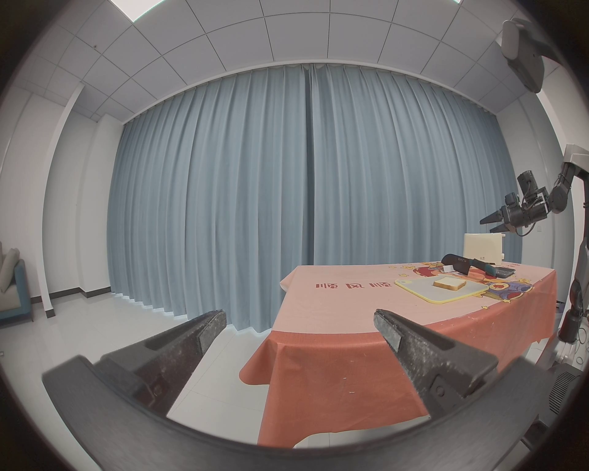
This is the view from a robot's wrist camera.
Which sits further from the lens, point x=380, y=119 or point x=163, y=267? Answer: Point x=163, y=267.
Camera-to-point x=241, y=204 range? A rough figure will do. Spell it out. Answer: One hundred thirty-two centimetres.
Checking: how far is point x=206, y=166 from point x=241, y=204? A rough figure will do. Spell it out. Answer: Fifty-six centimetres.
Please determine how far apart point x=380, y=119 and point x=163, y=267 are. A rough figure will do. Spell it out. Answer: Two hundred sixty-six centimetres.
